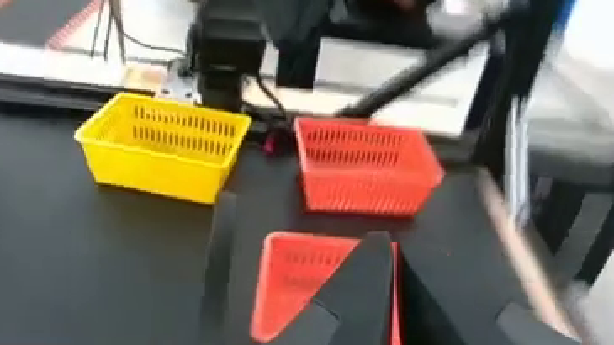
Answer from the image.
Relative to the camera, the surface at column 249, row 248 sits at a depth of 0.516 m.
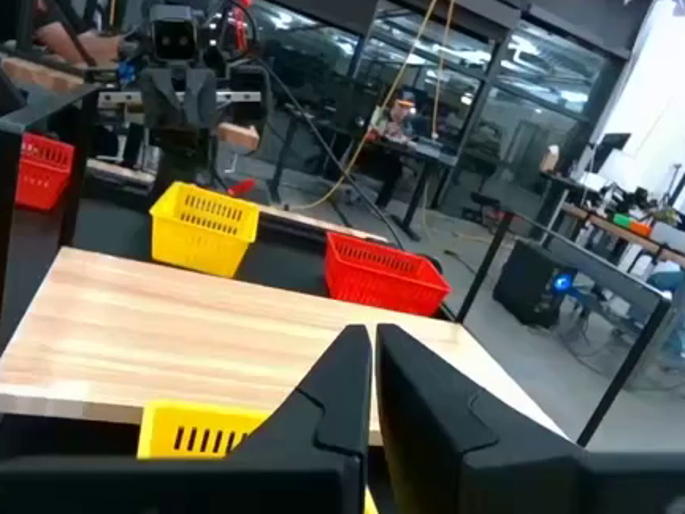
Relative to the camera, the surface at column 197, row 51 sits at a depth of 0.550 m.
